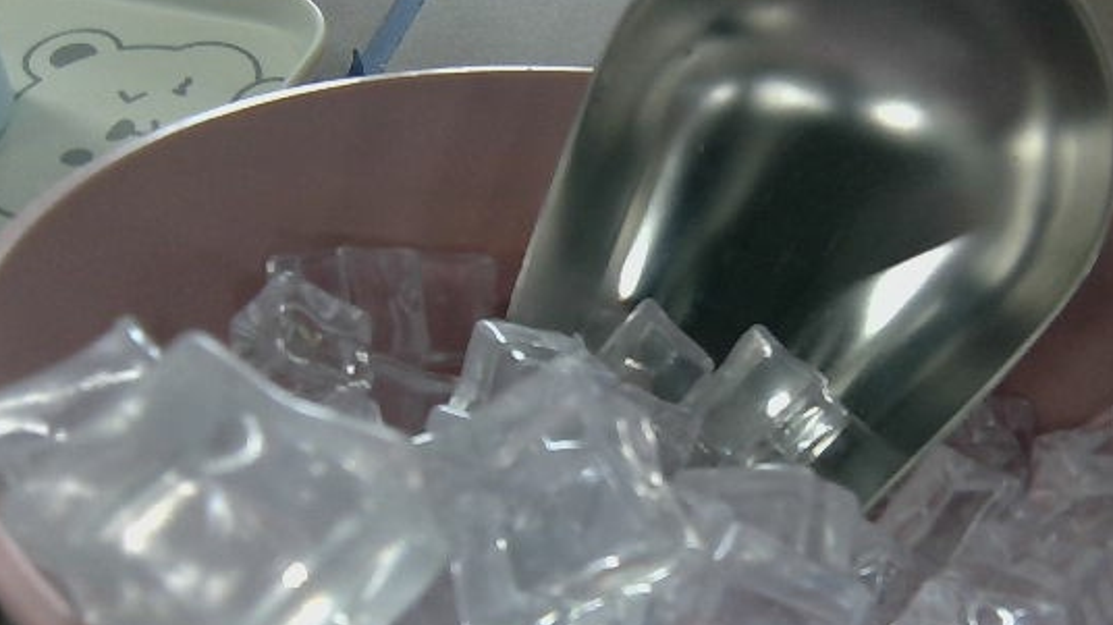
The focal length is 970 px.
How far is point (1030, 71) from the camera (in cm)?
17.5
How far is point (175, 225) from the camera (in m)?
0.171
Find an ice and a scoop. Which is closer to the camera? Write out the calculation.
Ice: at (231, 528), depth ≈ 12.3 cm
Scoop: at (846, 144), depth ≈ 18.2 cm
Comparison: 12.3 < 18.2
Answer: ice
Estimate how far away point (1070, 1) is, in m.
0.168
